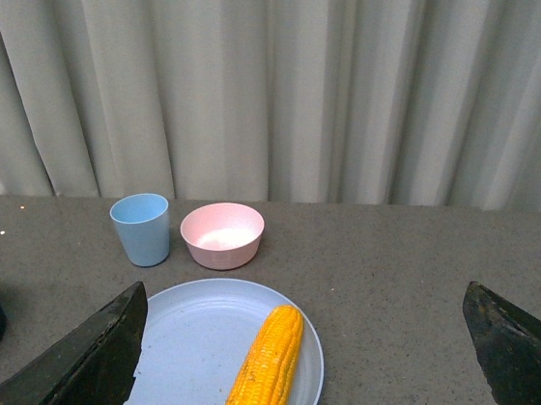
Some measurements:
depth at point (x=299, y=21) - 56.4 cm
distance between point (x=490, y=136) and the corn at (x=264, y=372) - 56.2 cm
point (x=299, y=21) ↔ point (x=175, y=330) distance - 45.8 cm
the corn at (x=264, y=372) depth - 34.2 cm
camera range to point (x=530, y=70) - 57.5 cm
